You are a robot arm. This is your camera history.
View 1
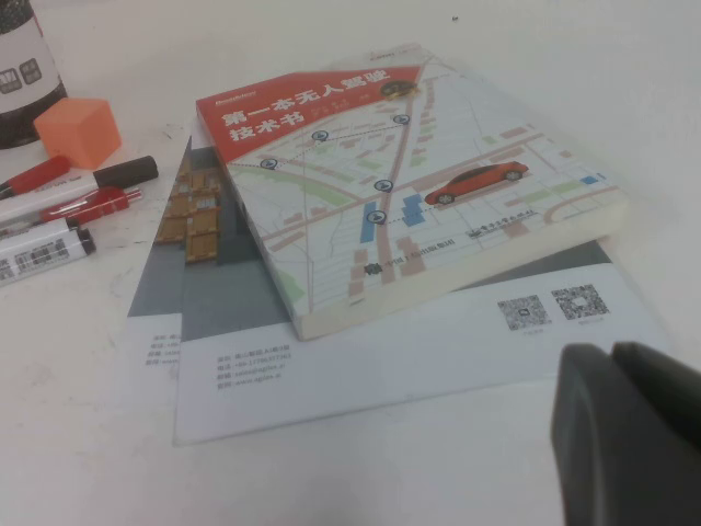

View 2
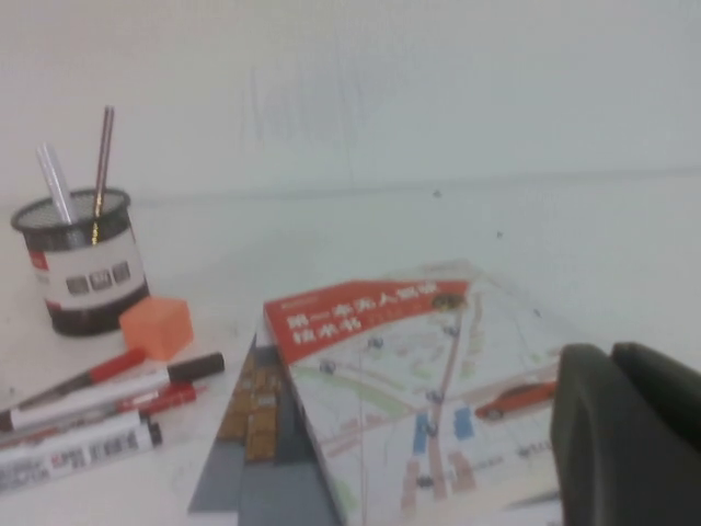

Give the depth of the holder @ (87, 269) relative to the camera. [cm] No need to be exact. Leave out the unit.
51
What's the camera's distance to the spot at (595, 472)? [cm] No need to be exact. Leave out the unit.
7
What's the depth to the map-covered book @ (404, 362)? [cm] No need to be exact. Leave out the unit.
42
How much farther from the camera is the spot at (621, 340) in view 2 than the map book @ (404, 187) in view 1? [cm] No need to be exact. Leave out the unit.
10
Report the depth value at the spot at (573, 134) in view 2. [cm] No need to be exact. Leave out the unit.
75
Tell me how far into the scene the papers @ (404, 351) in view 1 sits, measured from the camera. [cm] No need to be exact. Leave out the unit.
29
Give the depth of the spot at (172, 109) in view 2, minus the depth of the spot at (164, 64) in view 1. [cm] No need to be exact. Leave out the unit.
21
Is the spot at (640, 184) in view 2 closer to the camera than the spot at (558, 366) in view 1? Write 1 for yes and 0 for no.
0
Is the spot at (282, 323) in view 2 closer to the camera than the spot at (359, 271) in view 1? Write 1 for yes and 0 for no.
0
